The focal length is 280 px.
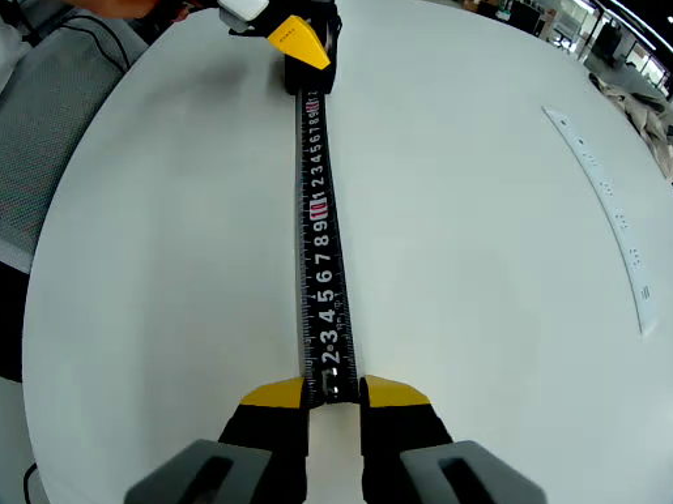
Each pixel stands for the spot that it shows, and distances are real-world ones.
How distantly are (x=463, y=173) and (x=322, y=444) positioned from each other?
198 millimetres

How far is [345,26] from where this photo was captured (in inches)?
11.54

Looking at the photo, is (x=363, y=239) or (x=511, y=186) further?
(x=511, y=186)

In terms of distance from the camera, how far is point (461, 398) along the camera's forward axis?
0.124 metres

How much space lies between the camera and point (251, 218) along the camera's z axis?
16.1 centimetres

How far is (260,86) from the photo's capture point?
219mm

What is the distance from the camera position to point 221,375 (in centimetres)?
12.5

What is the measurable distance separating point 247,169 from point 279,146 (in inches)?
1.12

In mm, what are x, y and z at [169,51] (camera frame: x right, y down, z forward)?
(-252, -300, 276)

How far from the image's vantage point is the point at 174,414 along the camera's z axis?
0.369 ft

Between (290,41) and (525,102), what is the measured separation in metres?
0.286

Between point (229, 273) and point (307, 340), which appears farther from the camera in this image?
point (229, 273)

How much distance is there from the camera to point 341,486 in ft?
0.340

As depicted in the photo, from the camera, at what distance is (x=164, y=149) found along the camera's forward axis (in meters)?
0.185

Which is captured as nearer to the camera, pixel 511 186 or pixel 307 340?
pixel 307 340

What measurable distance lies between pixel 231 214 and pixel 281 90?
0.135 meters

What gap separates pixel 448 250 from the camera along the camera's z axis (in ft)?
0.520

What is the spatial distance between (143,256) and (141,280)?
16mm

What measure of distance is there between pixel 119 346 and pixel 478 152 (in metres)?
0.296

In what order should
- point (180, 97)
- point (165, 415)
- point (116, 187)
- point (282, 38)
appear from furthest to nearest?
point (180, 97)
point (116, 187)
point (282, 38)
point (165, 415)

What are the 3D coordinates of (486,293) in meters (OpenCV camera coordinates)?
(0.090, 0.025, 0.148)

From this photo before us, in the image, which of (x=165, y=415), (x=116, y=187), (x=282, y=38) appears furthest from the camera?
(x=116, y=187)

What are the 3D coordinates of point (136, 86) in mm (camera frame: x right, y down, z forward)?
(-256, -210, 236)
